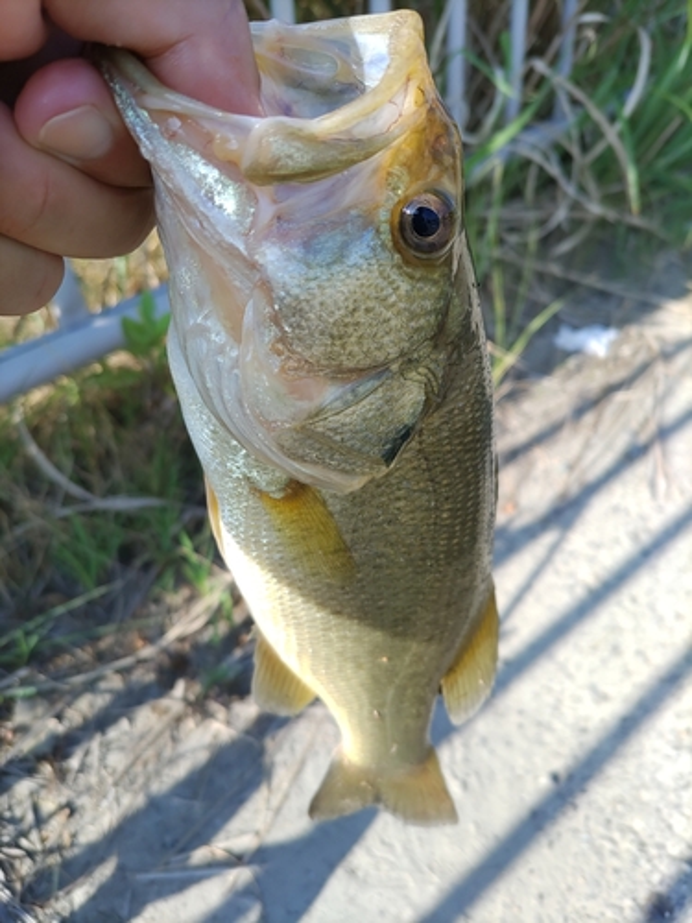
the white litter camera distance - 127 centimetres
